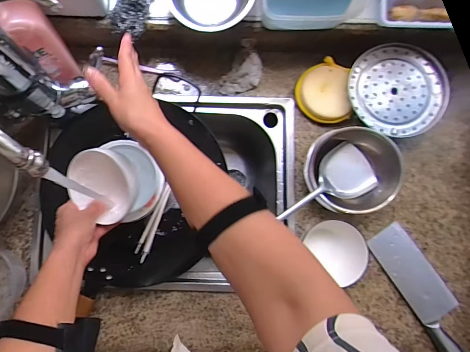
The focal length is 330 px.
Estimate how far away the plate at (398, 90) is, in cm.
60.6
